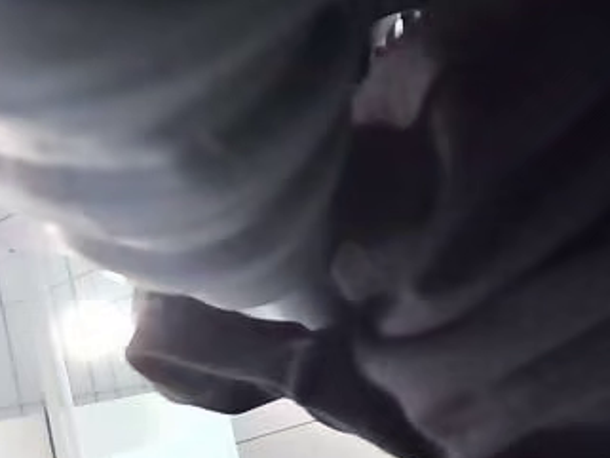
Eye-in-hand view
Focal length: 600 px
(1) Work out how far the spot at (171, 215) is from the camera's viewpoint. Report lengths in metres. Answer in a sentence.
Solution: In this image, the depth of the spot at (171, 215) is roughly 0.082 m.
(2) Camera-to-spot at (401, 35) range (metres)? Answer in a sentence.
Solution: The z-distance from the camera to the spot at (401, 35) is 0.086 m.
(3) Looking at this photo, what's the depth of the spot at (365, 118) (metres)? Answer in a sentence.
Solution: The z-distance from the camera to the spot at (365, 118) is 0.091 m.
